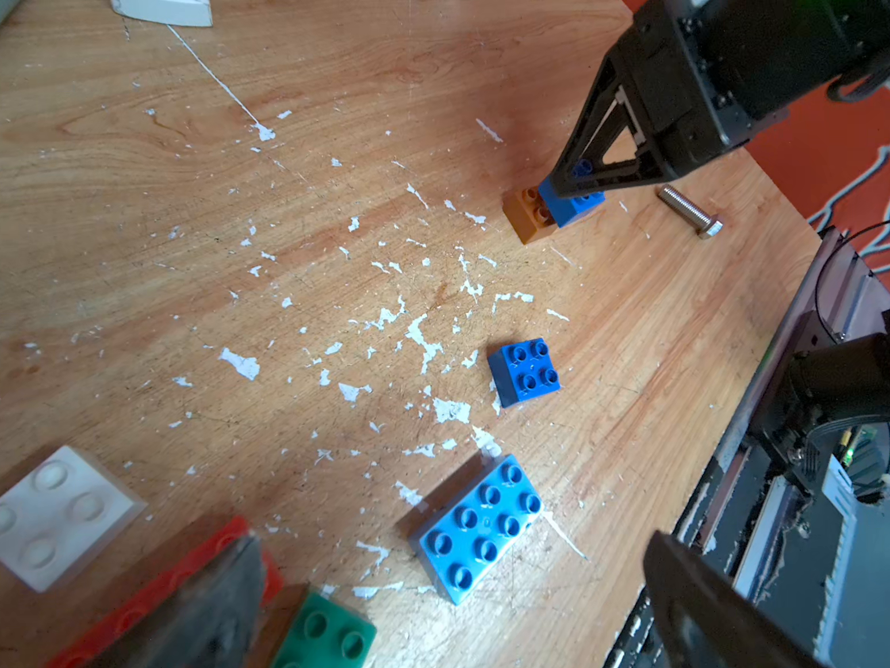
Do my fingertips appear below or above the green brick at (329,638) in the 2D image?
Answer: above
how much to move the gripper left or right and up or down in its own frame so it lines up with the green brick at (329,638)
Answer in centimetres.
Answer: 4.6 left, 7.8 down
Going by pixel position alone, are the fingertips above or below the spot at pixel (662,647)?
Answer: above
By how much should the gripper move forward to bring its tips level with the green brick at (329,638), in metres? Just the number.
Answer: 0.021
